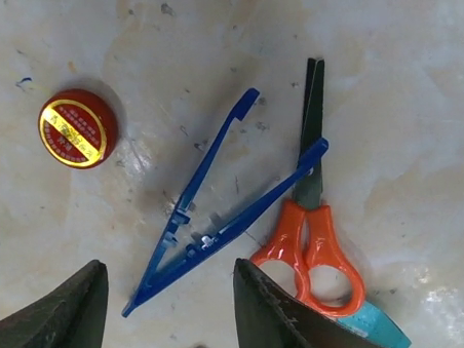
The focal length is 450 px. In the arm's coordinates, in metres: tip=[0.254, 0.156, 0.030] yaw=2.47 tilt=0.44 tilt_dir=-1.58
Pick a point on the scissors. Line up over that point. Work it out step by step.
Scissors: at (304, 210)
Going straight down, the gripper lands at: (183, 243)
Offset right in the image: about 0.041 m
Offset up in the image: about 0.021 m
Image right, in the arm's axes = (cos(yaw), sin(yaw)) = (cos(2.47), sin(2.47)) = (-0.783, 0.622)
Image up, in the arm's axes = (-sin(yaw), cos(yaw)) = (-0.622, -0.783)
Move = offset right * image right + offset up * image up = 0.041 * (-0.783, 0.622) + 0.021 * (-0.622, -0.783) = (-0.045, 0.009) m
Target = tip + move = (0.254, 0.156) + (-0.045, 0.009) = (0.209, 0.165) m
Distance to move = sqrt((-0.045)^2 + 0.009^2) = 0.046 m
Lined up before moving (within 0.02 m)? 0.046 >= 0.02, so no
